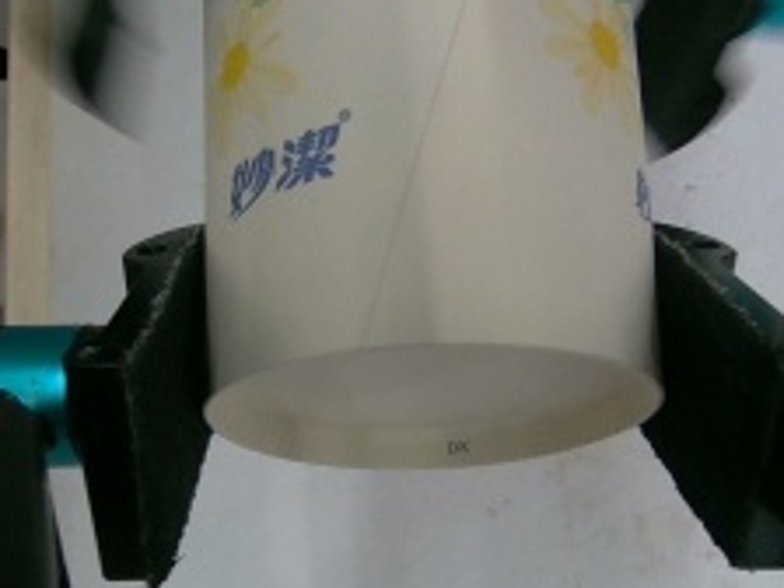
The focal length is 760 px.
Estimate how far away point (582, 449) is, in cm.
21.9
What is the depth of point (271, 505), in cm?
20.8
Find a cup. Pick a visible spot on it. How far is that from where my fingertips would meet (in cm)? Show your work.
Where the fingertips would meet: pixel (419, 365), depth ≈ 11.2 cm
Cup: pixel (425, 166), depth ≈ 6.7 cm
Forward = object depth − fingertip depth = 6.7 − 11.2 = -4.5 cm
Right of the fingertips ≈ -0.3 cm
Down from the fingertips ≈ -2.0 cm
Straight-line distance = √(forward² + right² + down²) = √((-4.5)² + (-0.3)² + (-2.0)²) = 4.9 cm
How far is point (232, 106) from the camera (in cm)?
7.7
